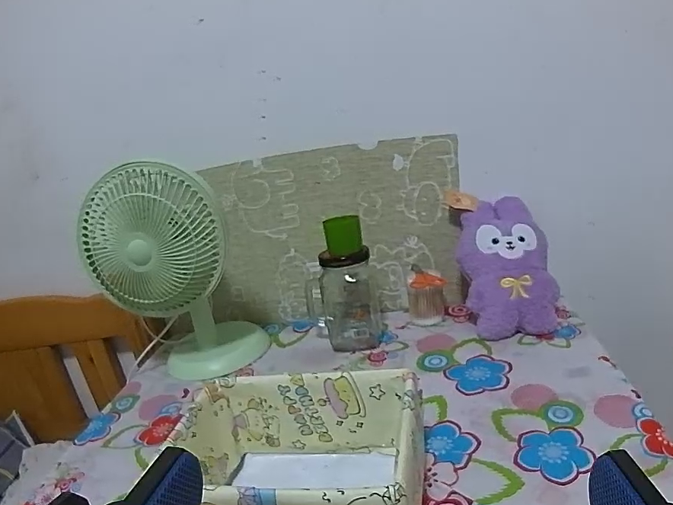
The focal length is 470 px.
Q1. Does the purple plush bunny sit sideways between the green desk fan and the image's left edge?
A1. no

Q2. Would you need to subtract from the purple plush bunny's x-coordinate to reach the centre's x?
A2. yes

